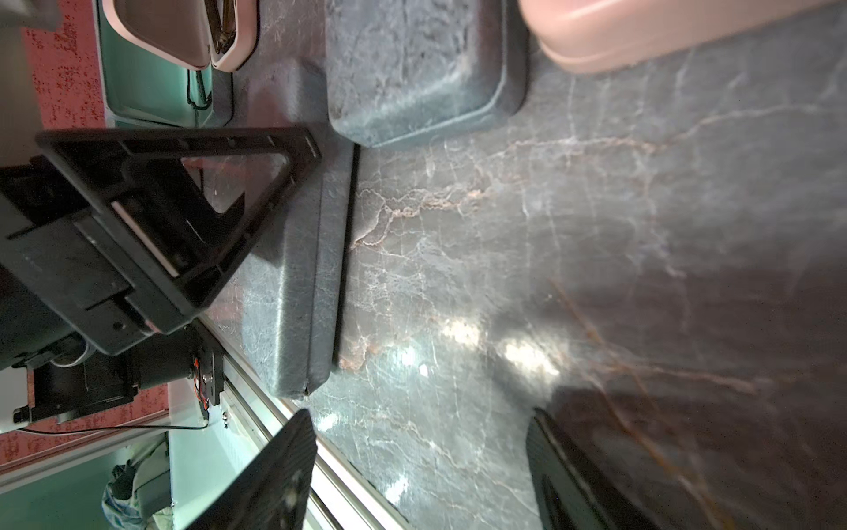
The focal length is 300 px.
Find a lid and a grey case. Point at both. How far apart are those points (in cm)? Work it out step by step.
Lid: pixel (166, 26), depth ≈ 23.7 cm
Grey case: pixel (425, 61), depth ≈ 8.4 cm
Offset in the image plane ≈ 23.7 cm
Depth offset = 23.7 − 8.4 = 15.3 cm
Total distance = √(offset in the image plane² + depth offset²) = √(23.7² + 15.3²) = 28.2 cm
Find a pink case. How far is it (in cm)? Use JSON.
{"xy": [595, 35], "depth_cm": 6.5}
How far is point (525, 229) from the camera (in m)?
0.101
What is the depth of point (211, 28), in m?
0.249
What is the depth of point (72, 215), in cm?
9.1
